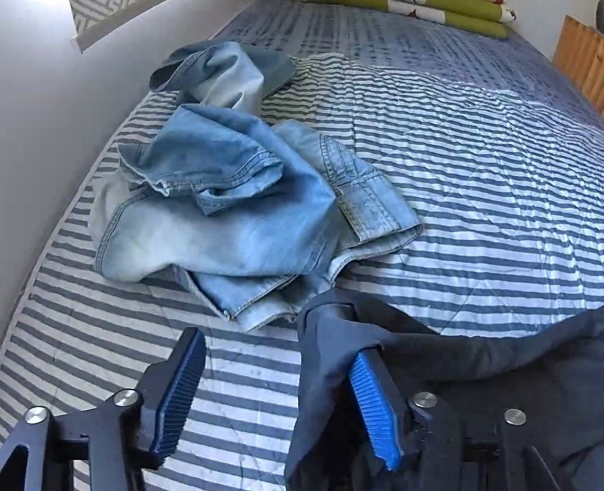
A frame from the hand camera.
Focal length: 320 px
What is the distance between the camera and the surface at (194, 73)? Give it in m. About 0.436 metres
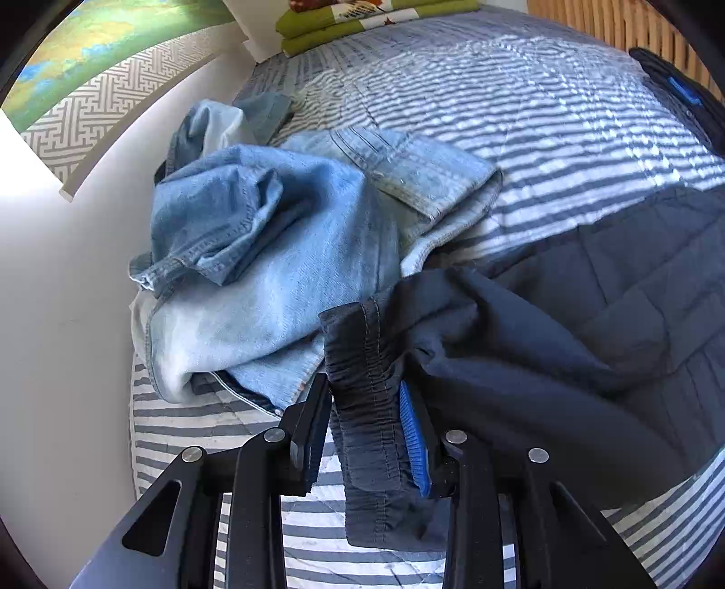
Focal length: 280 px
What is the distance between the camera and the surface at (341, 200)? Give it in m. About 0.166 metres
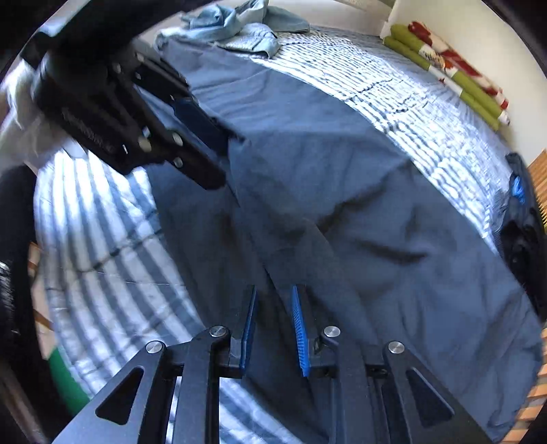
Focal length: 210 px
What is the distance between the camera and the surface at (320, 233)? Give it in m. About 0.154 metres
